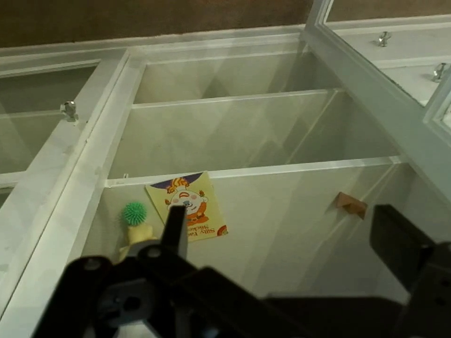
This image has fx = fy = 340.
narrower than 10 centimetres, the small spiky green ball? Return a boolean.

true

